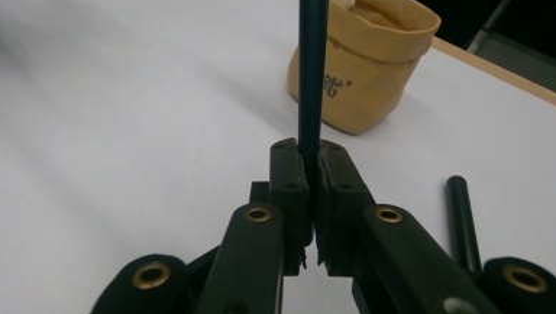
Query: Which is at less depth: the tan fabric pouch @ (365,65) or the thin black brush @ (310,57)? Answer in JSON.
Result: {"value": "thin black brush"}
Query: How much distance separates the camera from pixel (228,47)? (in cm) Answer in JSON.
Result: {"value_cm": 27.8}
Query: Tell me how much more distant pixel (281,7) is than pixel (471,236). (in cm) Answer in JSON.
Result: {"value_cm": 19.5}
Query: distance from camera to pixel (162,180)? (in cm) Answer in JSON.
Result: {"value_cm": 17.1}
